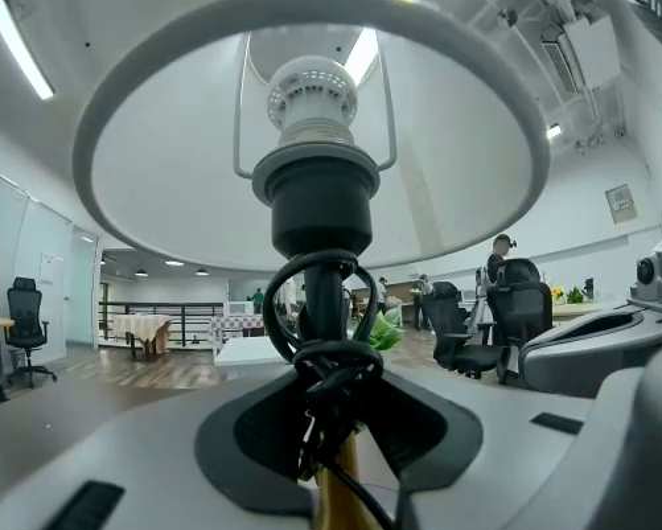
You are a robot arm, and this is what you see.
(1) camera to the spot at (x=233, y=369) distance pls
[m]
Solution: 0.800 m
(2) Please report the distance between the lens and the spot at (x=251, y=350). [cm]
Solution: 98.2 cm
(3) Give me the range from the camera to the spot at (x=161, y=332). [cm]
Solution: 280.3 cm
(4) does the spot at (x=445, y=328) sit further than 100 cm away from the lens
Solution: yes
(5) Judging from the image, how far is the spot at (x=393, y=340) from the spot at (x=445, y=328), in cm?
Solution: 142.7 cm
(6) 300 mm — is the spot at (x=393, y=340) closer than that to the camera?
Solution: no
